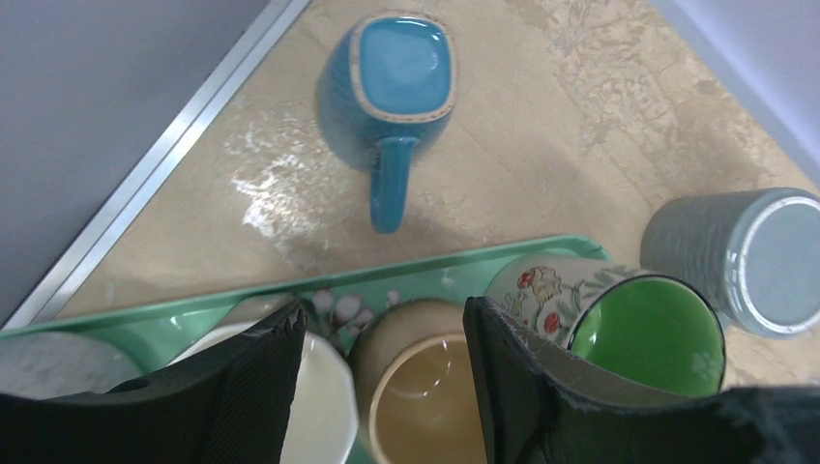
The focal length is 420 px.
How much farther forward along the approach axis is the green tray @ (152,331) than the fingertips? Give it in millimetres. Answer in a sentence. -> That'd be 50 mm.
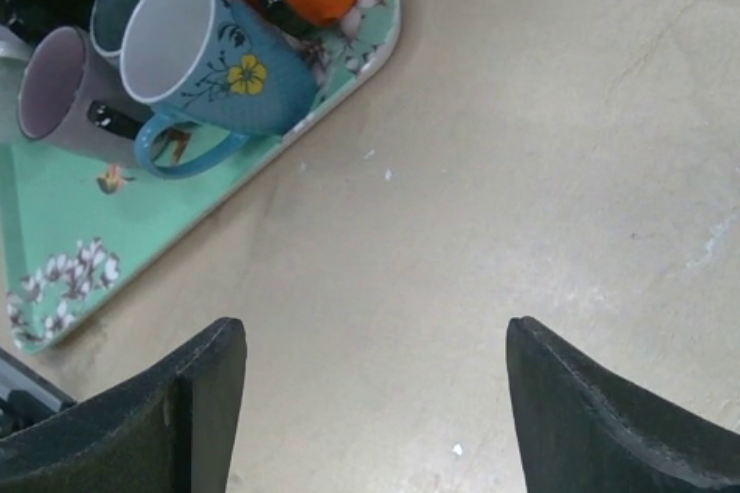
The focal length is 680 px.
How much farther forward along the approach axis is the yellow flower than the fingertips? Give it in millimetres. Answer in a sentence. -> That'd be 243 mm.
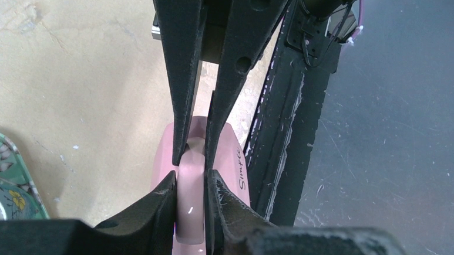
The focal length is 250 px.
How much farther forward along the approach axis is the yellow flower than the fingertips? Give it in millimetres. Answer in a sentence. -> That'd be 38 mm.
